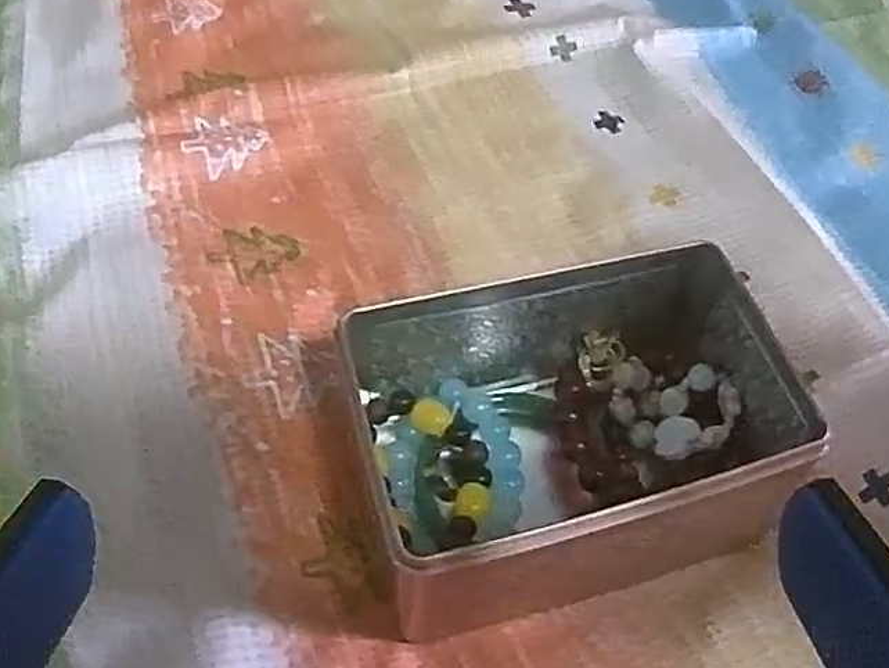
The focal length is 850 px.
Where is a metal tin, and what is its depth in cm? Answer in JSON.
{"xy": [507, 337], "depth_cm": 30.0}
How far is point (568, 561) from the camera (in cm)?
23.3
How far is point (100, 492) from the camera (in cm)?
27.6
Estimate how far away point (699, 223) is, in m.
0.379
